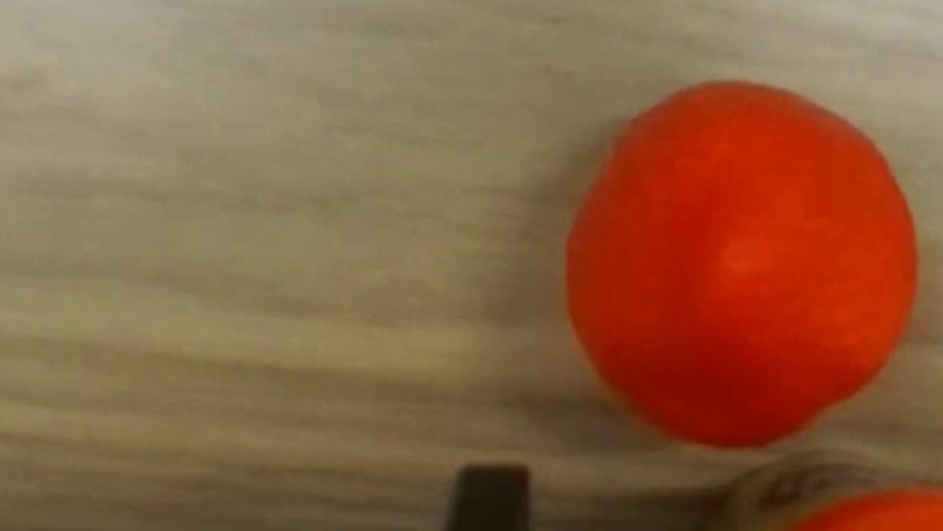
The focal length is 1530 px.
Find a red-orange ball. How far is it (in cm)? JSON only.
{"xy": [746, 232], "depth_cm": 16.6}
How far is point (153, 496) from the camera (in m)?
0.21
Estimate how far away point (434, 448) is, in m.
0.21
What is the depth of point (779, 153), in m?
0.17
